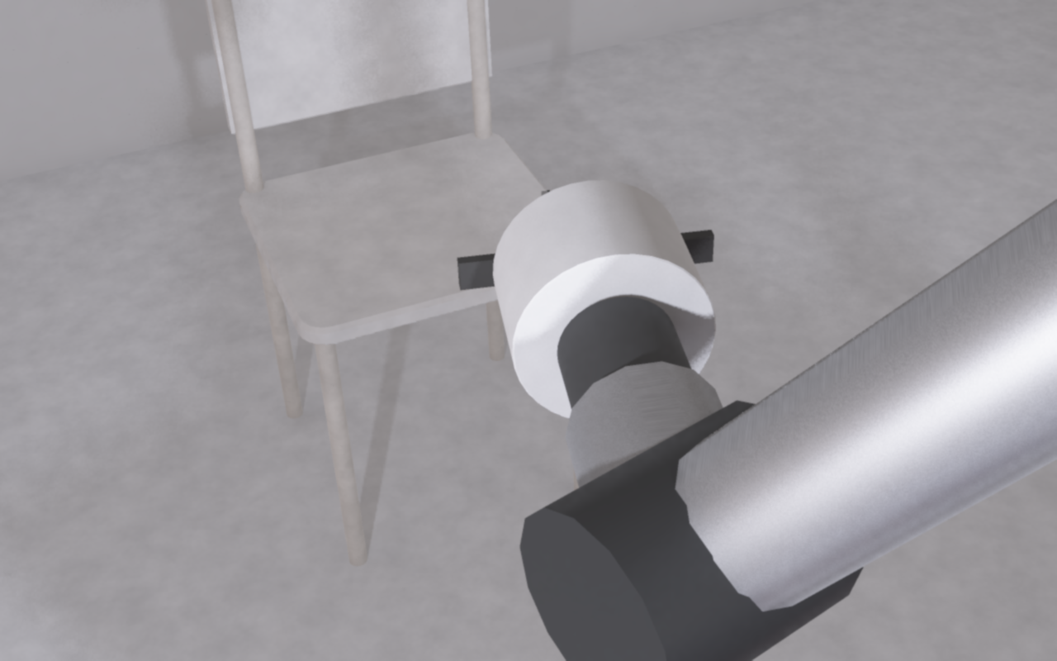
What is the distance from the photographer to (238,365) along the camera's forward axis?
257.4cm

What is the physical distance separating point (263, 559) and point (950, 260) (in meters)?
1.449

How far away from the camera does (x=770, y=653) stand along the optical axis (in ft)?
6.585

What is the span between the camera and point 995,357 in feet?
1.221

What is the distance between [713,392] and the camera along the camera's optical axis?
0.521 m

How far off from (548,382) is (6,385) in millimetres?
2190

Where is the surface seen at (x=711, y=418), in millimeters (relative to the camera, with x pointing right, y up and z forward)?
(63, -30, 483)

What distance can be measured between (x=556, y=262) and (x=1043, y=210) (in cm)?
21.7

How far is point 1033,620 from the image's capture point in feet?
6.691

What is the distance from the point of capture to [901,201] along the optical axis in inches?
115.55

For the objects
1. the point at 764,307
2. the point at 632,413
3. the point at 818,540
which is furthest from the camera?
the point at 764,307

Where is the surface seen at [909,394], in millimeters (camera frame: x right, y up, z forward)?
(105, -18, 388)

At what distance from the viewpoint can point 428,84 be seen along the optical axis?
7.210 feet

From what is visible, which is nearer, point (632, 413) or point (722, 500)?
point (722, 500)

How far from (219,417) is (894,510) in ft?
7.075

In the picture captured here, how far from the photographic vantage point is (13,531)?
2.254m

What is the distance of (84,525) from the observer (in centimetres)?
226.0

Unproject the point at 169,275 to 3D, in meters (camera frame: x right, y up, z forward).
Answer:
(-0.716, 0.110, 2.811)

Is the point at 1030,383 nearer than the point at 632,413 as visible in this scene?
Yes

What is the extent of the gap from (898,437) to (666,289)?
0.183 meters

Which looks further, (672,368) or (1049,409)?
(672,368)

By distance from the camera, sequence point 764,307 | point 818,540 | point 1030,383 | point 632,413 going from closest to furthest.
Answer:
1. point 1030,383
2. point 818,540
3. point 632,413
4. point 764,307

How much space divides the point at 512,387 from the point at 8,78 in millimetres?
1354
